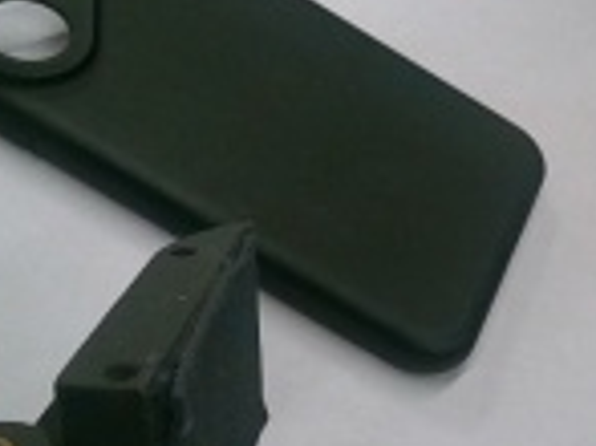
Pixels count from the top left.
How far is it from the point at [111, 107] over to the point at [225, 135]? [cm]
2.4 cm
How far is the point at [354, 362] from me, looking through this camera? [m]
0.184 m
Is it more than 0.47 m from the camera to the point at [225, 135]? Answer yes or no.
no
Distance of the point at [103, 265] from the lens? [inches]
7.1 in
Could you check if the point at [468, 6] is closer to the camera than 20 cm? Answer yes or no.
no
